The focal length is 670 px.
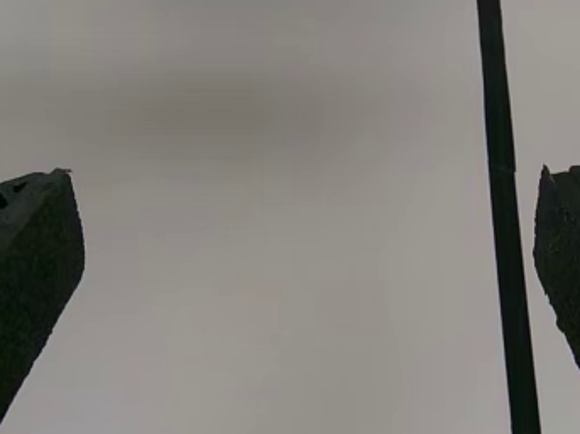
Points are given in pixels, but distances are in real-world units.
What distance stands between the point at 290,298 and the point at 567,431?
0.187 m

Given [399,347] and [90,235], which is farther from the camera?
[90,235]

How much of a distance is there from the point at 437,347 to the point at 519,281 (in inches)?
2.76

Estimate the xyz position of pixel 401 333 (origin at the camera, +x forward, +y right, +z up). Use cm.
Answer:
(42.6, 7.1, -7.3)

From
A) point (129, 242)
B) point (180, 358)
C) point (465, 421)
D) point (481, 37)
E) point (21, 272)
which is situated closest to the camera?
point (21, 272)

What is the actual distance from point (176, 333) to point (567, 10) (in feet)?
1.234

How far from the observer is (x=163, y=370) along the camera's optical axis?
0.431 meters

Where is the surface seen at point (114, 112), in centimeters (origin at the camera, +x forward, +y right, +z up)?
(49.4, -12.7, 7.7)

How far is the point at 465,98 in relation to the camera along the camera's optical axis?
47.5 centimetres

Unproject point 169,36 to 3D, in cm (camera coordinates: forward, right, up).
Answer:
(51.2, -9.2, 14.0)

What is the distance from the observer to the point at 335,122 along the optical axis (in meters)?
0.477

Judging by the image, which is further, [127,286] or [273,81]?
[273,81]

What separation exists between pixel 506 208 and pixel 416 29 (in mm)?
157

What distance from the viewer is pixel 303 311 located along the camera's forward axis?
43.5cm

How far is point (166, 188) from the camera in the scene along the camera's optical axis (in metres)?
0.471

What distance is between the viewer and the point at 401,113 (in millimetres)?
475

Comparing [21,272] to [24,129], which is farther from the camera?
[24,129]

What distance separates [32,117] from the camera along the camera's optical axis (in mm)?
498

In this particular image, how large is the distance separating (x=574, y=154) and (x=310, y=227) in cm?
19.4

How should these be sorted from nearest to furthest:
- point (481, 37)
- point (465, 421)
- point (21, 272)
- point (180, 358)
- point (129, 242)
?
point (21, 272), point (465, 421), point (180, 358), point (129, 242), point (481, 37)

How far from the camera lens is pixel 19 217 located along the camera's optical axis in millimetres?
101

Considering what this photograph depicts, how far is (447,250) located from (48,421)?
0.268 m

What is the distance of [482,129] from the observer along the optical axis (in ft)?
1.527
